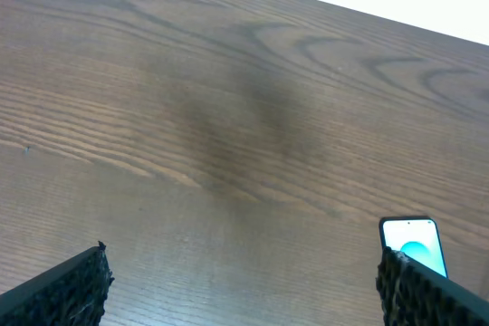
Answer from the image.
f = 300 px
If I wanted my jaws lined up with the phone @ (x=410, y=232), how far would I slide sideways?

Right 20.5 centimeters.

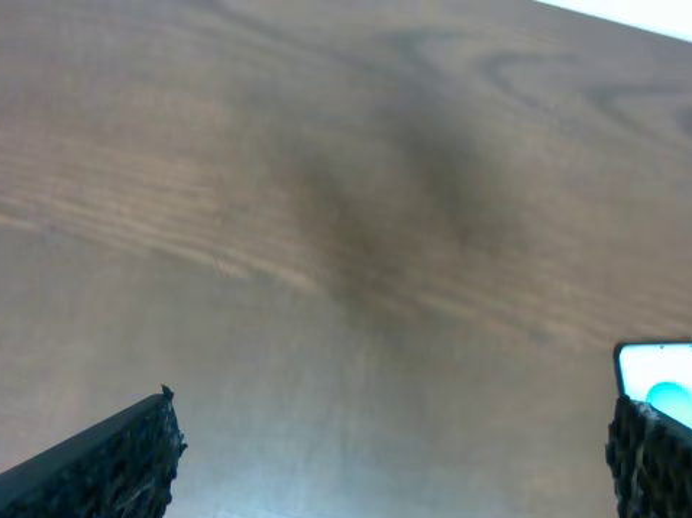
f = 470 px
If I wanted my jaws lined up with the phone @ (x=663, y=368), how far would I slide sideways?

Right 20.7 centimeters.

